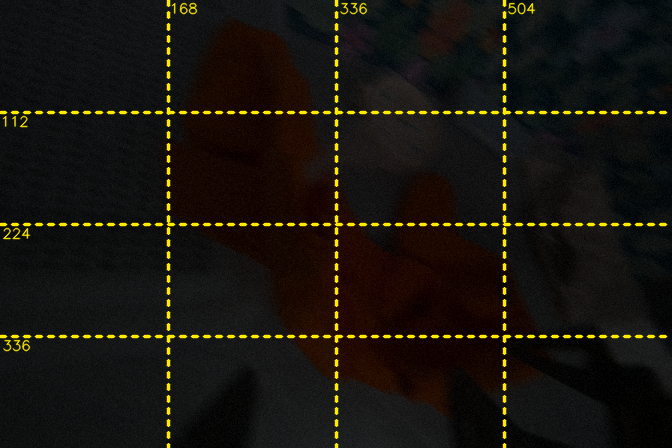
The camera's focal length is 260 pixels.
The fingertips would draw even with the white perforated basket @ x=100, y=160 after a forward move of 6.4 inches.
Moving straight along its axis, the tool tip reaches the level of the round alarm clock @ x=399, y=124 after 12.9 inches.
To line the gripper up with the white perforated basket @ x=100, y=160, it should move 8.4 inches to the left and 1.7 inches up.
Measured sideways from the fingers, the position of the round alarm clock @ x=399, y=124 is 2.6 inches to the right.
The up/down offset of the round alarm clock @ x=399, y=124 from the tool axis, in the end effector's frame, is 2.1 inches up.
